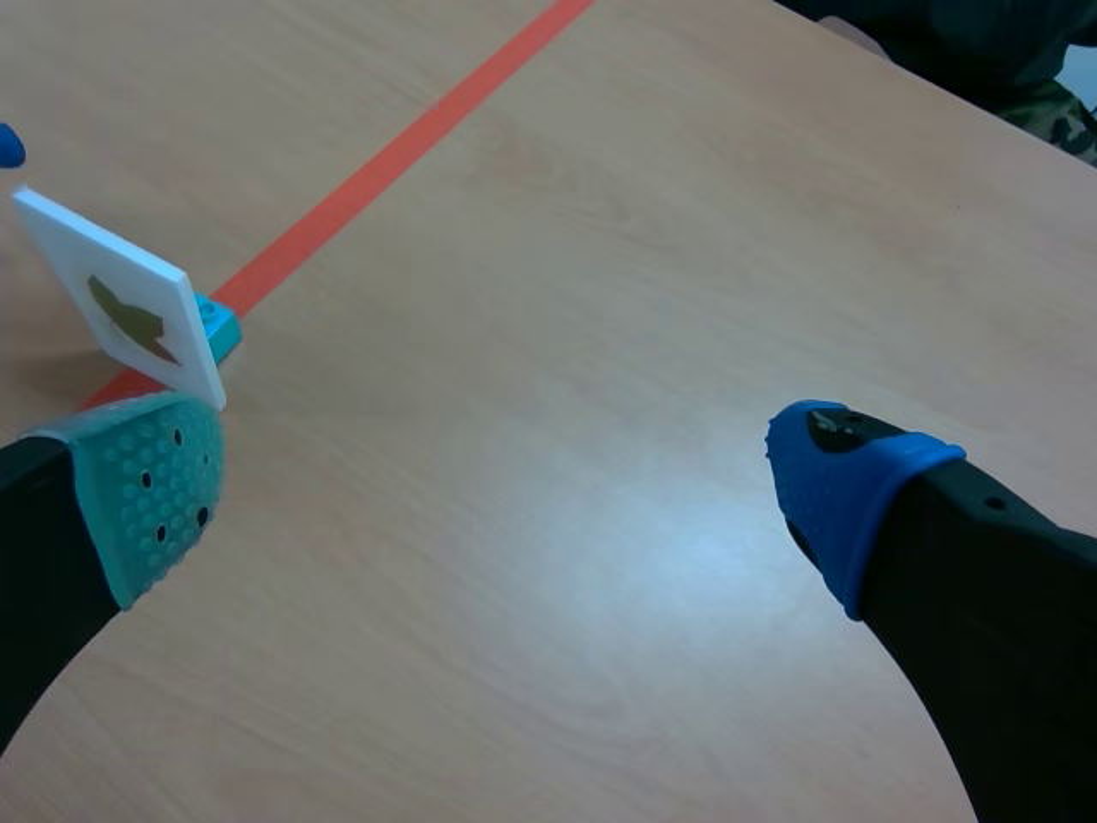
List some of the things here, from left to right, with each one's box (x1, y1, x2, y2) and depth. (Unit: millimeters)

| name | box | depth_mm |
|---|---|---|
| white square card | [14, 187, 226, 410] | 249 |
| teal plastic block | [27, 391, 223, 609] | 96 |
| teal plastic block | [195, 293, 242, 363] | 302 |

